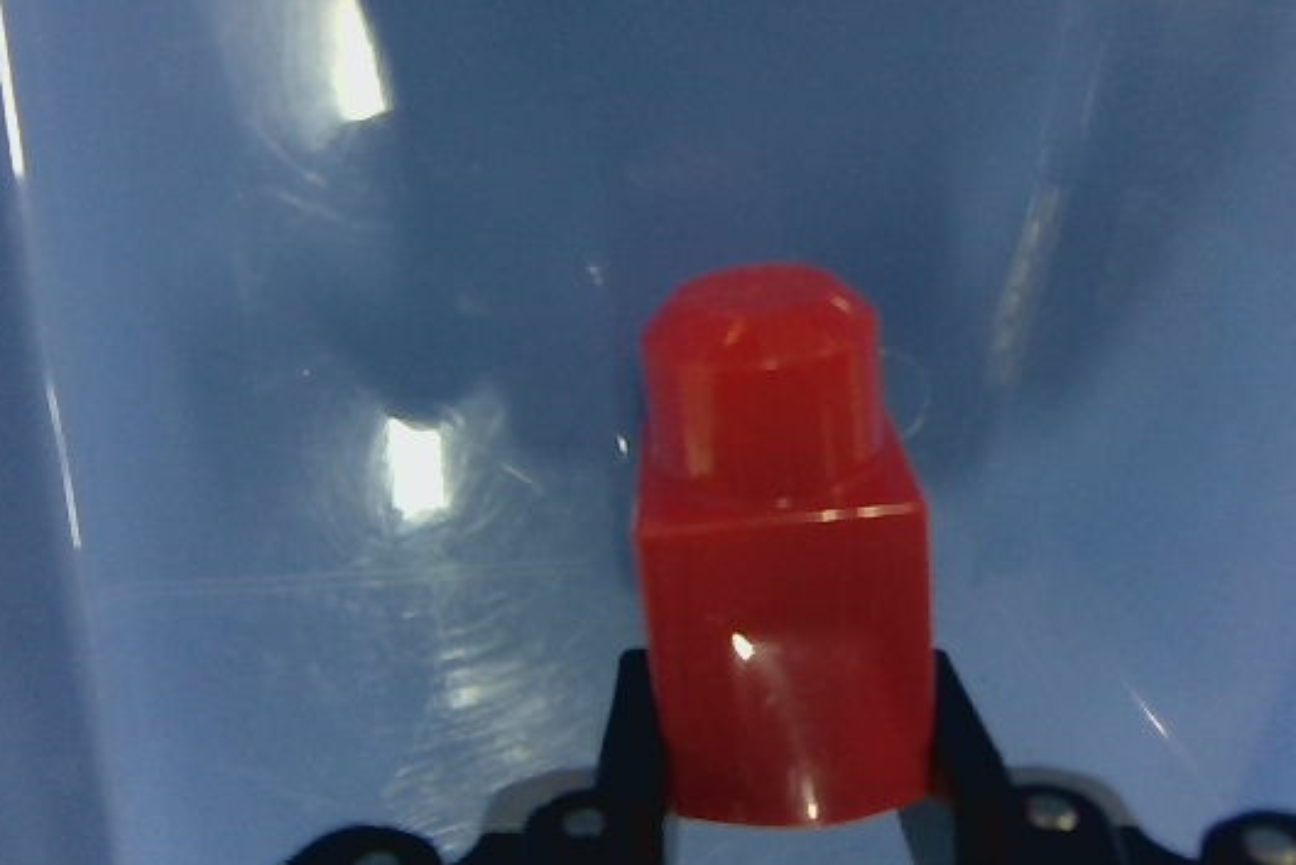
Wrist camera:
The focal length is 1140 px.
### Where in the image can you see the red block? It may not be in the frame, in which case answer 'skip'.
(785, 567)

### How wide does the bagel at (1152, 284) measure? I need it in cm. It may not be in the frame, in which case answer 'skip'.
skip

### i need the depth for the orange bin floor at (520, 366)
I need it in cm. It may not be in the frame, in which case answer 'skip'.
skip

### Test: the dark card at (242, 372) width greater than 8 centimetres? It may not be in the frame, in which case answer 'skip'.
skip

